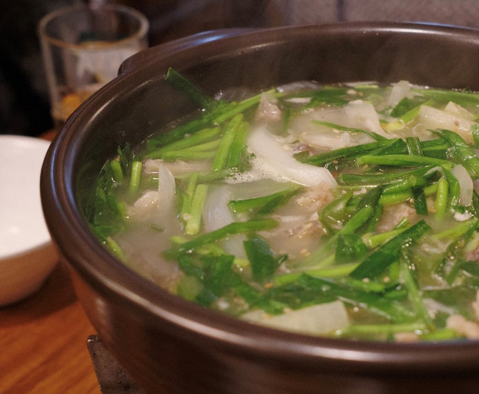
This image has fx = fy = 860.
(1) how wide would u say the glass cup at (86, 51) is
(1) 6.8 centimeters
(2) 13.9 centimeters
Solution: (1) 6.8 centimeters
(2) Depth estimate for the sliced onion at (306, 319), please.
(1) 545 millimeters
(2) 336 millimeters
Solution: (2) 336 millimeters
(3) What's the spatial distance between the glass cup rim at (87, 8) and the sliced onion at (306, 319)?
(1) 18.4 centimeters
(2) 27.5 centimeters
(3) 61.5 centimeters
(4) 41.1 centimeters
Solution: (4) 41.1 centimeters
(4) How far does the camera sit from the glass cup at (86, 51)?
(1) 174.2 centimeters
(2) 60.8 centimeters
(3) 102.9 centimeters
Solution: (2) 60.8 centimeters
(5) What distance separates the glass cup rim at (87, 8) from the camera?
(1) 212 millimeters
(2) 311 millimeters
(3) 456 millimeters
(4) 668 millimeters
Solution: (4) 668 millimeters
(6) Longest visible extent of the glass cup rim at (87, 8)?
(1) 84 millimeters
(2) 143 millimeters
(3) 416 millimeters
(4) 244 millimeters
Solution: (1) 84 millimeters
